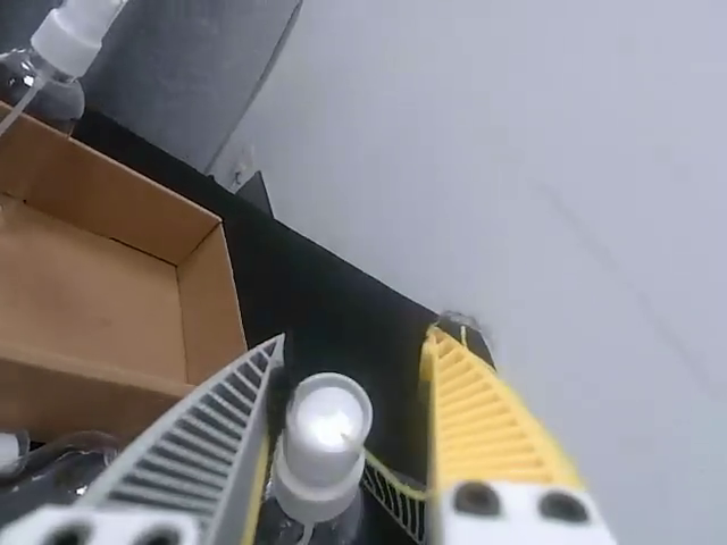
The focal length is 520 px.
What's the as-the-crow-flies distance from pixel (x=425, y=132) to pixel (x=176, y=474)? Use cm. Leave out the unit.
102.1
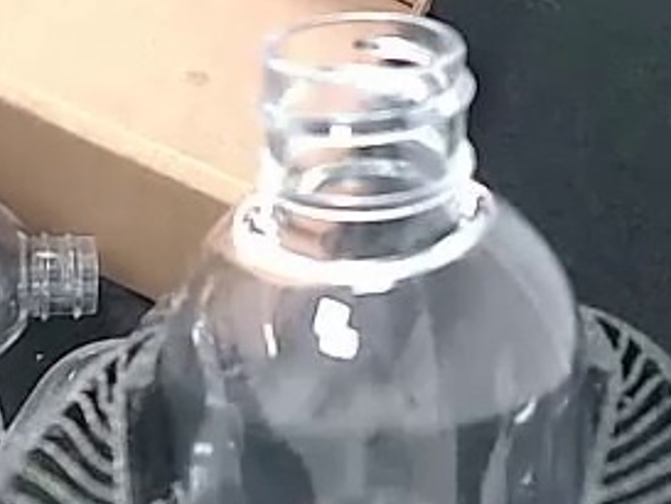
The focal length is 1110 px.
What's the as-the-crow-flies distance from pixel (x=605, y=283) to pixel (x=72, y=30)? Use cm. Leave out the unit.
16.9
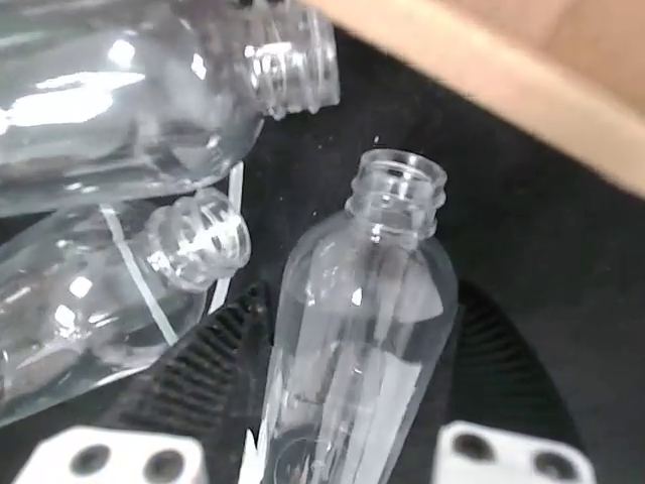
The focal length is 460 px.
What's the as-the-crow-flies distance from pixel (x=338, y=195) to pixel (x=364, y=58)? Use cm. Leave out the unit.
3.3
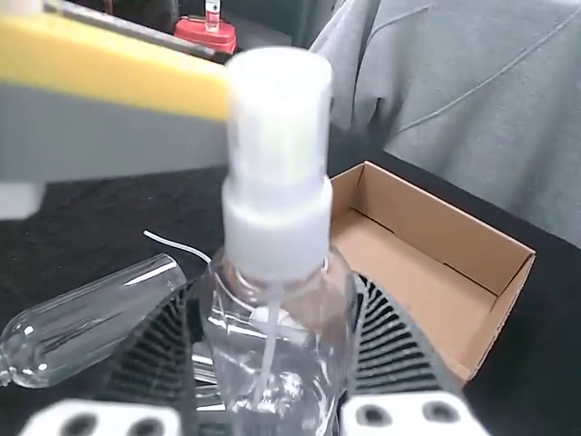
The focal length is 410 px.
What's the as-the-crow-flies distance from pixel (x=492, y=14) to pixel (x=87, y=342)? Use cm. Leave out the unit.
54.0
